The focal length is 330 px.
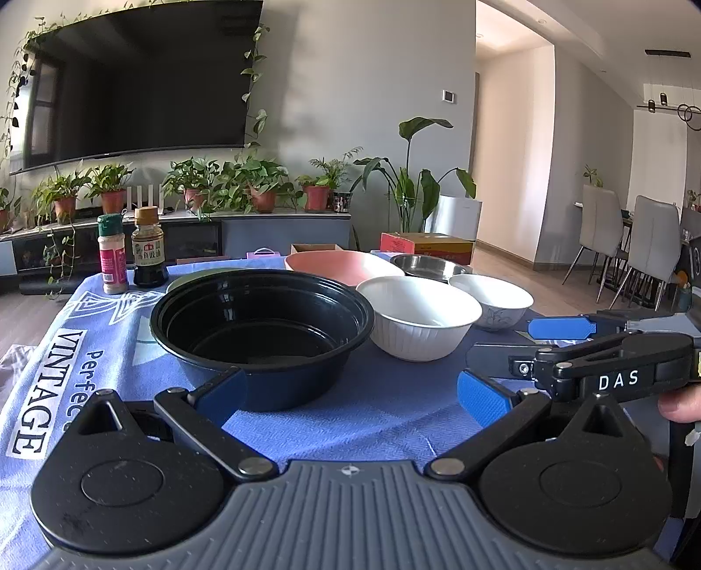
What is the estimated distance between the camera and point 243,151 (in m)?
1.448

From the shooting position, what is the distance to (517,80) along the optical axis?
2189 mm

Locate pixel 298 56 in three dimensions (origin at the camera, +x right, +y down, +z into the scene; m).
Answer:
(-0.265, -1.217, 1.362)

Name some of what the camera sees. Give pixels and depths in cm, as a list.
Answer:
- spice shaker (111, 254): 28.9 cm
- sauce bottle (148, 247): 31.9 cm
- black bowl (261, 327): 26.1 cm

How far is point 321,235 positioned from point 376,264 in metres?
1.175

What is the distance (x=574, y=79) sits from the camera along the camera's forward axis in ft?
6.279

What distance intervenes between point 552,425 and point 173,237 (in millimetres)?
1541

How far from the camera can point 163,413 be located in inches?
3.03

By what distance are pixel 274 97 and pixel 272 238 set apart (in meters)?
0.736

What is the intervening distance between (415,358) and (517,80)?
122.45 inches

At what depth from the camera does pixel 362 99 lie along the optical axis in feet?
5.118

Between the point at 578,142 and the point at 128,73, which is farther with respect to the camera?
the point at 578,142

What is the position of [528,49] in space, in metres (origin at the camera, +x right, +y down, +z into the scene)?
(1.570, -2.140, 1.970)

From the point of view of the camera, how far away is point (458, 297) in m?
0.275

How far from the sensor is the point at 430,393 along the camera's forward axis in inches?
8.17

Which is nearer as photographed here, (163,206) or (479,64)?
(163,206)

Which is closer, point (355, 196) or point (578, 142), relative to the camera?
point (355, 196)

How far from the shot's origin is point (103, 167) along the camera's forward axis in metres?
1.184
